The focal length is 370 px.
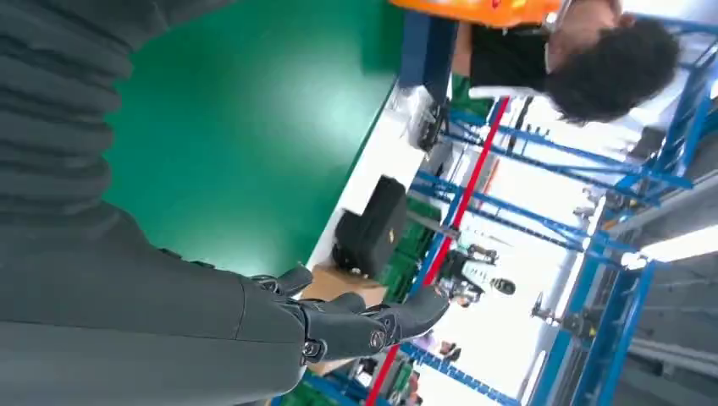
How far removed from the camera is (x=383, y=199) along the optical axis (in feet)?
2.954

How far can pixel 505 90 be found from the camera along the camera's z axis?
1.047 m

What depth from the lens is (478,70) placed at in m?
1.066

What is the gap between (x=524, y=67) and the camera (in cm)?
99.0

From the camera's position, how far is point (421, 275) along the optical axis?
263.0 cm

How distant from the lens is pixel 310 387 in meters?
2.531

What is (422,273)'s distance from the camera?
2.629m
